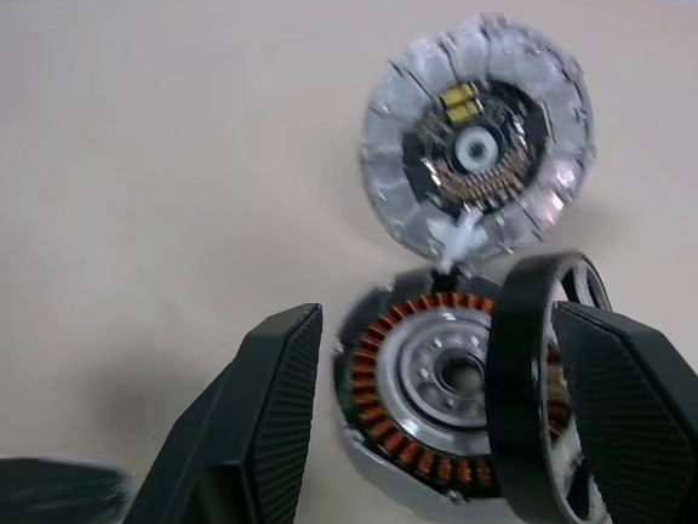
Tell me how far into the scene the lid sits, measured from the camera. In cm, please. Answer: ~18.5 cm
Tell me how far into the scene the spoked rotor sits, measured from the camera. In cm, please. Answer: ~10.9 cm
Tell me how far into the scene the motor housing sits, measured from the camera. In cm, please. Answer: ~15.8 cm
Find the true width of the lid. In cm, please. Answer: ~9.0 cm
